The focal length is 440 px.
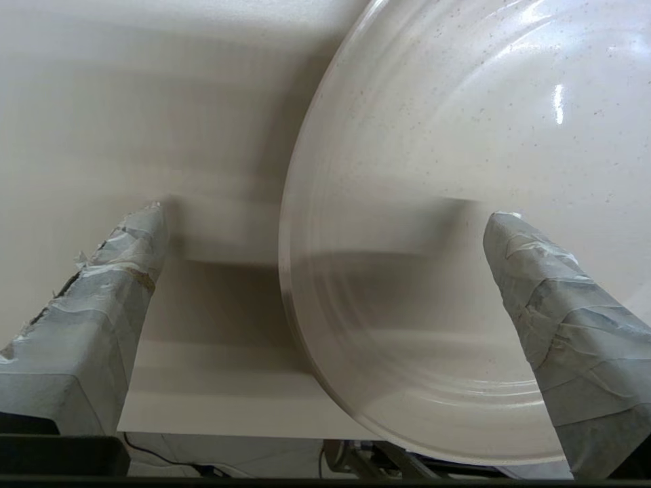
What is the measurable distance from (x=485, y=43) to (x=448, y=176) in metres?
0.042

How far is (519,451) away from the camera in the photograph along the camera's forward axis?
0.601ft

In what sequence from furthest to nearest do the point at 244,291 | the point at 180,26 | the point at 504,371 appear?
1. the point at 504,371
2. the point at 244,291
3. the point at 180,26

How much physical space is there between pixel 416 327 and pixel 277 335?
0.056m

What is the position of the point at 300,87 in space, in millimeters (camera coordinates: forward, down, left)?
(134, -48, 8)

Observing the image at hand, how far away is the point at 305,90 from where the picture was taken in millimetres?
134

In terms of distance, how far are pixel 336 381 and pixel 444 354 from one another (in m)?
0.047

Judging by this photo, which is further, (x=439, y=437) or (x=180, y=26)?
(x=439, y=437)

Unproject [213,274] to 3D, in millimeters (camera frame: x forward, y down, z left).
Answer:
(157, 11, 41)

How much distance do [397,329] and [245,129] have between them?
0.319 ft

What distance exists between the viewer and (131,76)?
0.404ft

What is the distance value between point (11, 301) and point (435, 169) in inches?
6.17

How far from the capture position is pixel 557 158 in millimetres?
160

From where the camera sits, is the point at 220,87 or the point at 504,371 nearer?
the point at 220,87

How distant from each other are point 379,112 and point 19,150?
4.40 inches

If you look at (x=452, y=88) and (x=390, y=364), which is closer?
(x=452, y=88)

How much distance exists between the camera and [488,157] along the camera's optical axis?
15.5 centimetres

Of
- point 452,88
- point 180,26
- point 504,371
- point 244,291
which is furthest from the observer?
point 504,371

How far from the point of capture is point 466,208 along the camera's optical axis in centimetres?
16.2

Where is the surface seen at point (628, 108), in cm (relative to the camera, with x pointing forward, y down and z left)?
(15.4, -4.6, -10.1)

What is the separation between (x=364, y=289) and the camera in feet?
0.552

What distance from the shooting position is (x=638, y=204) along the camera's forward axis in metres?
0.172

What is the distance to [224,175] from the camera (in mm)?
141
